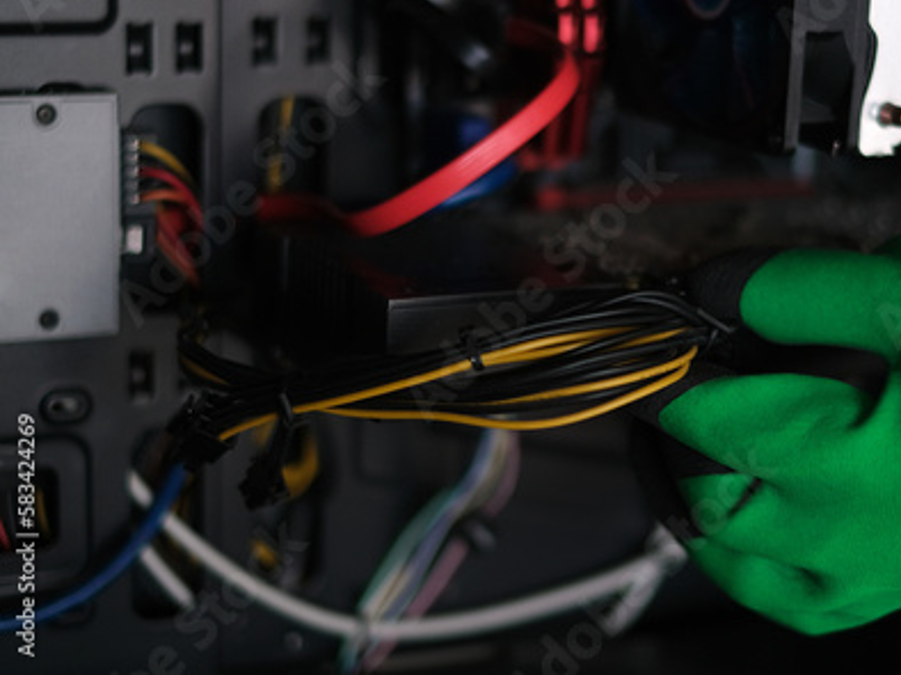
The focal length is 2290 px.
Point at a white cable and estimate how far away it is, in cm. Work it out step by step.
Position in the image: (417, 628)
Opposite edges: (133, 499), (664, 573)
Apparent size = √((664 - 133)² + (573 - 499)²) = 536 px
Actual size ≈ 18.3 cm
Depth = focal length × actual size / apparent size = 2290 × 18.3 / 536 = 78.2 cm
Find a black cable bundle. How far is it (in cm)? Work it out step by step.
Position in the image: (469, 374)
Opposite edges: (172, 429), (726, 332)
Apparent size = √((726 - 172)² + (429 - 332)²) = 562 px
Actual size ≈ 14.4 cm
Depth = focal length × actual size / apparent size = 2290 × 14.4 / 562 = 58.7 cm
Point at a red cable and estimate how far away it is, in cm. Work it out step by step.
Position in the image: (458, 165)
Opposite edges: (264, 220), (577, 76)
Apparent size = √((577 - 264)² + (220 - 76)²) = 345 px
Actual size ≈ 9.9 cm
Depth = focal length × actual size / apparent size = 2290 × 9.9 / 345 = 65.7 cm
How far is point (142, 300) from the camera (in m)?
0.68
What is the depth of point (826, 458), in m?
0.58
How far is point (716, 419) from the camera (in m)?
0.59
